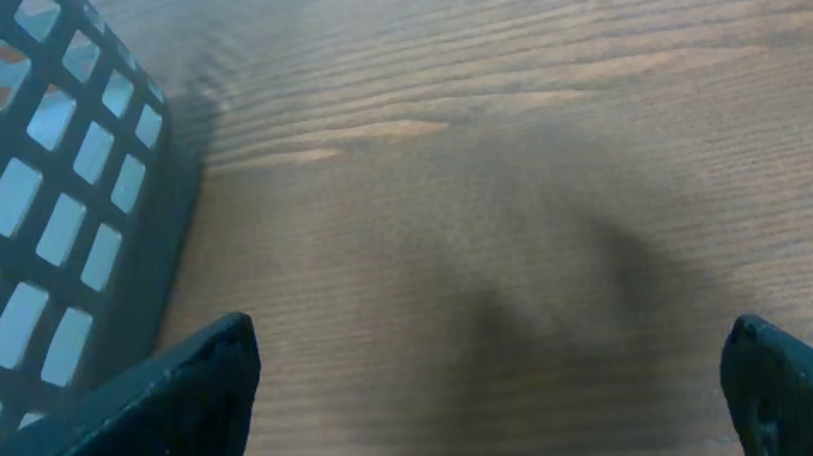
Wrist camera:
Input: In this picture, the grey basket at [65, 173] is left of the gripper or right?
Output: left
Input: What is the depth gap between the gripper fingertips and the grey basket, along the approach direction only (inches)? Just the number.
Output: 4
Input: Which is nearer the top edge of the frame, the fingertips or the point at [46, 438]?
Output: the fingertips
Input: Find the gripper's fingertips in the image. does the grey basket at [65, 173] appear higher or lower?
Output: higher
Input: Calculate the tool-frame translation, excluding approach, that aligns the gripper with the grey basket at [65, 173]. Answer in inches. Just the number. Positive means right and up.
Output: [-6, -1]
